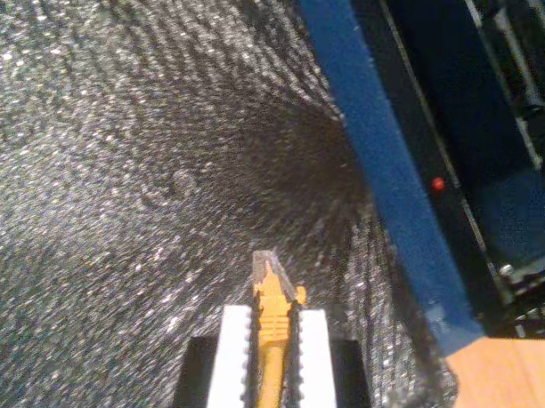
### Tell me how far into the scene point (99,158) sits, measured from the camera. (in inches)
15.0 inches

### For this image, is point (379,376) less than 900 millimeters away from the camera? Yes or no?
Yes

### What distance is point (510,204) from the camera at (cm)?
42.5 centimeters

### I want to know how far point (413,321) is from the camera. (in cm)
42.8 centimeters

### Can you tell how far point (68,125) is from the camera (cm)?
37.7 centimeters

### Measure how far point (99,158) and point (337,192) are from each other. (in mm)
184 millimeters

